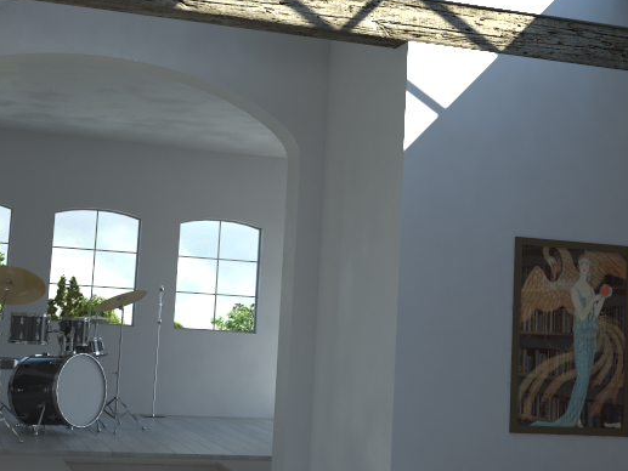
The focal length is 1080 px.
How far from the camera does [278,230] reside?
12235 millimetres

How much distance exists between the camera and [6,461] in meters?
7.49

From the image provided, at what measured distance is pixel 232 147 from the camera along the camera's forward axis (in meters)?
11.7

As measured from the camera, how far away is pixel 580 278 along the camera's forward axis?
603 centimetres

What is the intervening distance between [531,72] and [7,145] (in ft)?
22.7

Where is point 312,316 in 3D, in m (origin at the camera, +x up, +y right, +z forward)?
(-0.51, -0.01, 6.86)

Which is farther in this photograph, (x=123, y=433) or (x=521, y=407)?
(x=123, y=433)

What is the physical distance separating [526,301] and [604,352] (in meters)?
0.54

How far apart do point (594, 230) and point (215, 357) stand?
6531mm

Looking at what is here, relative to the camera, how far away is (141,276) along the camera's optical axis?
1169 centimetres

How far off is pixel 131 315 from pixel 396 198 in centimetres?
651

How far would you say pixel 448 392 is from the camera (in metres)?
5.73

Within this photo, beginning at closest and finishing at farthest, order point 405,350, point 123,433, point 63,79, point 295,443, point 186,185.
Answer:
point 405,350 → point 295,443 → point 63,79 → point 123,433 → point 186,185

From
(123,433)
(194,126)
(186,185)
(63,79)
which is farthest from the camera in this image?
(186,185)

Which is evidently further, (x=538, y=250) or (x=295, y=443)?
(x=295, y=443)

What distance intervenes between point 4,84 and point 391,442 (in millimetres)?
5154

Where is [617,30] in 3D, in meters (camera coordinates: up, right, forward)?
(1.17, 1.73, 6.24)

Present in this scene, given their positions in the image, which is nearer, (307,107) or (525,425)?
(525,425)

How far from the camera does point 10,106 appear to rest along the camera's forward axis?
9.99m

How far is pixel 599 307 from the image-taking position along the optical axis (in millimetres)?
6058

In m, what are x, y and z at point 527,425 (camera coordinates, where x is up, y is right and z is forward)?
(-1.01, 1.14, 5.87)

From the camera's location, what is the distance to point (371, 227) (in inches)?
240

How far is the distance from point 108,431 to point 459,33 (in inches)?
210
